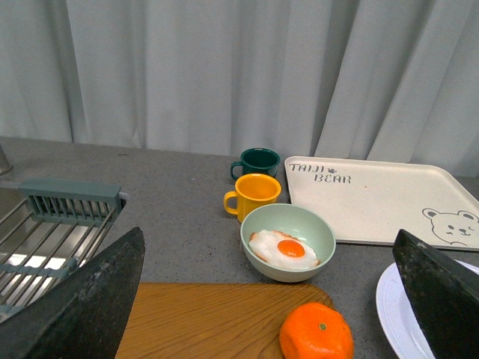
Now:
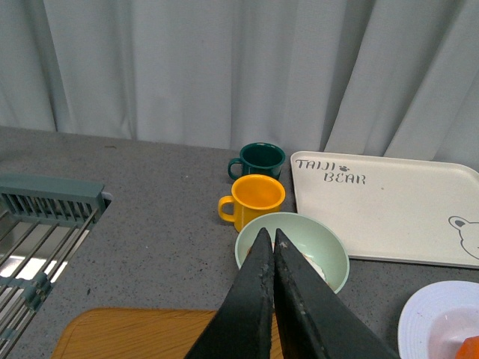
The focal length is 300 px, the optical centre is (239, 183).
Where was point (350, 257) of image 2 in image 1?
[338, 241]
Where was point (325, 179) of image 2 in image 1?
[316, 180]
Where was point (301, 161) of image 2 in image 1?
[294, 165]
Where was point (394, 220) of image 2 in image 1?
[375, 212]
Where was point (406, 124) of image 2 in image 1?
[383, 130]
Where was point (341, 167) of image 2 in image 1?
[329, 170]
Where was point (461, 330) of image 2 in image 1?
hidden
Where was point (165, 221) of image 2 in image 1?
[177, 216]
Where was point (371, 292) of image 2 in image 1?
[355, 268]
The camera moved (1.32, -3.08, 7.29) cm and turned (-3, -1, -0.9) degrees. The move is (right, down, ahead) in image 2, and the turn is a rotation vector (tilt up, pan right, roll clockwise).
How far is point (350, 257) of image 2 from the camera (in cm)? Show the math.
Match in image 1: (338, 241)
Lens distortion: small
Without the rotation = (338, 241) rotated by (3, 1, 0.9) degrees = (342, 227)
Parallax in y = 227 - 257 = -30 px
Pixels from centre = 227 - 183 = 44 px
Depth = (focal length * move down - pixels from centre * move ahead) / parallax = (300 * (-3.08) - 44 * 7.29) / (-30) = (-924 - 320.76) / (-30) = -1244.76 / (-30) = 41.5 cm
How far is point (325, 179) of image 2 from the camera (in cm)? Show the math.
Match in image 1: (316, 180)
Lens distortion: small
Without the rotation = (316, 180) rotated by (3, 1, 0.9) degrees = (322, 165)
Parallax in y = 165 - 179 = -14 px
Pixels from centre = 165 - 183 = -18 px
Depth = (focal length * move down - pixels from centre * move ahead) / parallax = (300 * (-3.08) - (-18) * 7.29) / (-14) = (-924 - (-131.22)) / (-14) = -792.78 / (-14) = 56.6 cm
